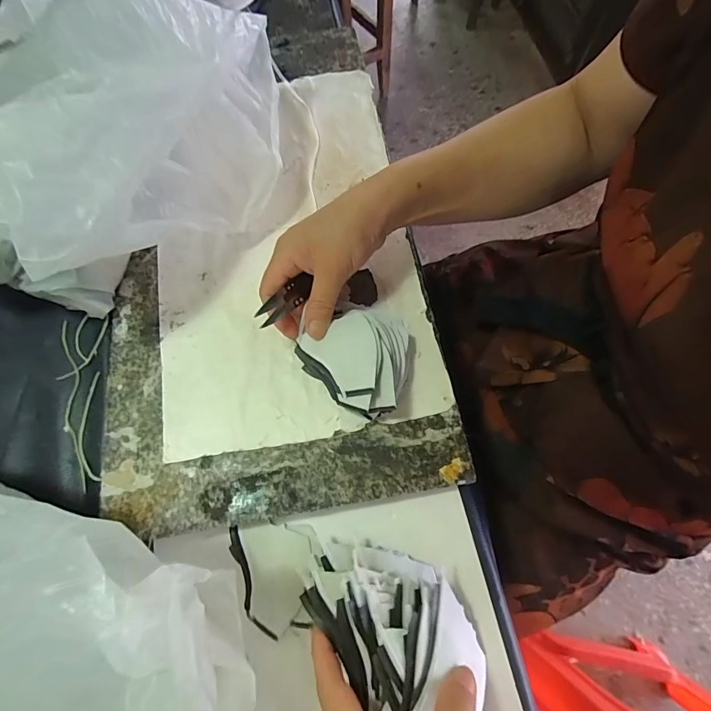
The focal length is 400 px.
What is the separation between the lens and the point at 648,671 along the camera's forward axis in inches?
29.69

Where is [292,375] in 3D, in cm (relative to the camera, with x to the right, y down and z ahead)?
(-5.6, 1.8, 35.2)

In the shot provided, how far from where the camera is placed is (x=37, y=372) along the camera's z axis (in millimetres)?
382

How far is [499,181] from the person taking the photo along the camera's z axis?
331mm

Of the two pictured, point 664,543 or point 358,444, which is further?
point 664,543

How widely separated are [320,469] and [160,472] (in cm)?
13.1

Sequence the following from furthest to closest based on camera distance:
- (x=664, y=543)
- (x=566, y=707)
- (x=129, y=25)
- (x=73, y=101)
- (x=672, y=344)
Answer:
(x=566, y=707) > (x=664, y=543) > (x=129, y=25) > (x=73, y=101) > (x=672, y=344)

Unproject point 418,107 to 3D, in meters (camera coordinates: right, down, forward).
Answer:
(0.245, -0.965, 1.543)

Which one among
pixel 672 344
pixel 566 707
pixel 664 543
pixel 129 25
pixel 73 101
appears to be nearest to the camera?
pixel 672 344

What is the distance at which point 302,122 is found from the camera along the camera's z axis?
1.529ft

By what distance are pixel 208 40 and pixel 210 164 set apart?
0.101 meters

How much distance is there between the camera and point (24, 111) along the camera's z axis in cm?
25.9

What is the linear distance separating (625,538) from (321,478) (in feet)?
1.071

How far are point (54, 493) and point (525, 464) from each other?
458 millimetres

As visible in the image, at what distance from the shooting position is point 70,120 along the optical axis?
25.9cm

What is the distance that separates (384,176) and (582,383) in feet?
0.835

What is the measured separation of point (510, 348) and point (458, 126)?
1.406 meters

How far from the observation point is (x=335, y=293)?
0.326m

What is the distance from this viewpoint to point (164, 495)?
314 mm

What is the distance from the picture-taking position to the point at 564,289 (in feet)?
1.292

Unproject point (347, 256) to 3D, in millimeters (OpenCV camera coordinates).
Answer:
(-6, -79, 315)

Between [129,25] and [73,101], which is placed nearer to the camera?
[73,101]

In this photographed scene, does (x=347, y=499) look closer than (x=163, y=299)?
Yes
